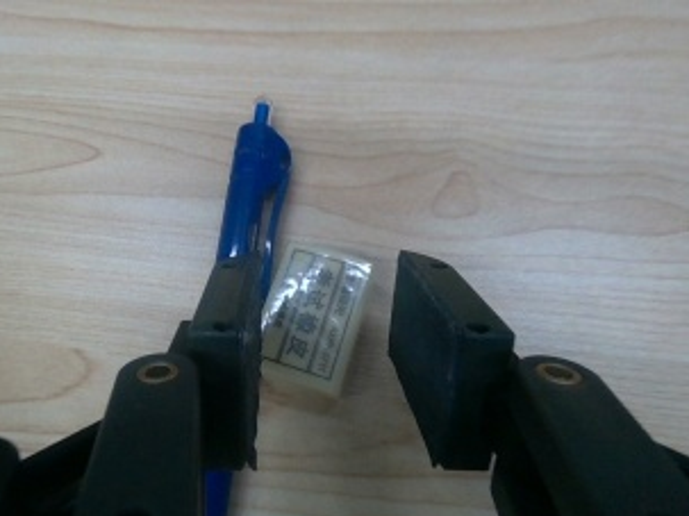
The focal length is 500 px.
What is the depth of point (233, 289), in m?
0.09
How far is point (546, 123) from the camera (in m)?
0.13
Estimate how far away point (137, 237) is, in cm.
13.8
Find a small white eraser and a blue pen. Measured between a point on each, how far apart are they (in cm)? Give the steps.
Small white eraser: pixel (314, 303), depth ≈ 11.2 cm
Blue pen: pixel (260, 155), depth ≈ 13.0 cm
Offset in the image plane ≈ 4.0 cm
Depth offset = 13.0 − 11.2 = 1.8 cm
Straight-line distance = √(offset in the image plane² + depth offset²) = √(4.0² + 1.8²) = 4.4 cm
